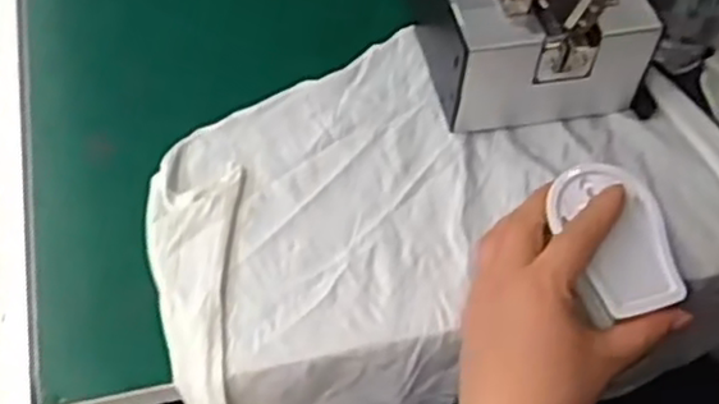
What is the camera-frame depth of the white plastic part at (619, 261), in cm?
47.4
